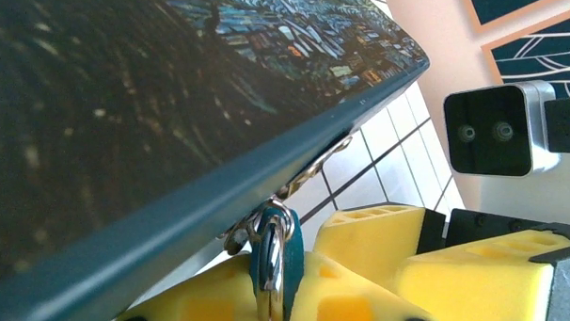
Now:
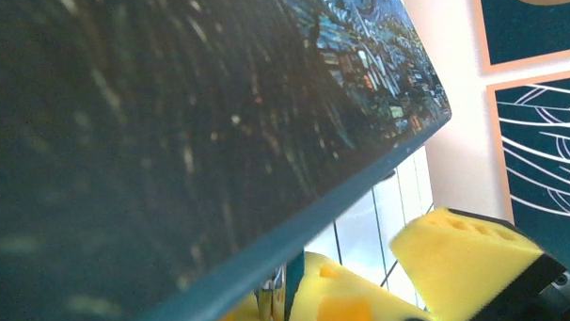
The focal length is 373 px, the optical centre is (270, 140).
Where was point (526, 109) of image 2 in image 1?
[527, 61]
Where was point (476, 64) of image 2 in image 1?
[466, 28]
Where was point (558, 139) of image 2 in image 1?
[567, 84]
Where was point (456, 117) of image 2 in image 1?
[458, 84]
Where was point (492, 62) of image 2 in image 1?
[482, 22]
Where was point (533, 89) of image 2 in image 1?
[530, 40]
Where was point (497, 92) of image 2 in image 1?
[493, 51]
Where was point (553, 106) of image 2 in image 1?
[554, 53]
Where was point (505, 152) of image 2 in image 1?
hidden
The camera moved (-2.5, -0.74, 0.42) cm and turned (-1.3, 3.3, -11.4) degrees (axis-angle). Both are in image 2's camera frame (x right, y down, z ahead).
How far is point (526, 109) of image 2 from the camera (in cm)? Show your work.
In image 1: (527, 61)
Lens distortion: small
Corrected for the turn = (527, 61) rotated by (1.3, -3.3, 11.4) degrees = (508, 104)
Disparity in x = 508 - 526 = -18 px
Pixels from centre = 508 - 270 = 238 px
Depth = (focal length * move right - pixels from centre * move ahead) / disparity = (373 * (-2.5) - 238 * 0.42) / (-18) = (-932.5 - 99.96) / (-18) = -1032.46 / (-18) = 57.4 cm
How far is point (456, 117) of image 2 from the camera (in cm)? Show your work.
In image 1: (458, 84)
Lens distortion: small
Corrected for the turn = (458, 84) rotated by (1.3, -3.3, 11.4) degrees = (440, 112)
Disparity in x = 440 - 456 = -16 px
Pixels from centre = 440 - 270 = 170 px
Depth = (focal length * move right - pixels from centre * move ahead) / disparity = (373 * (-2.5) - 170 * 0.42) / (-16) = (-932.5 - 71.4) / (-16) = -1003.9 / (-16) = 62.7 cm
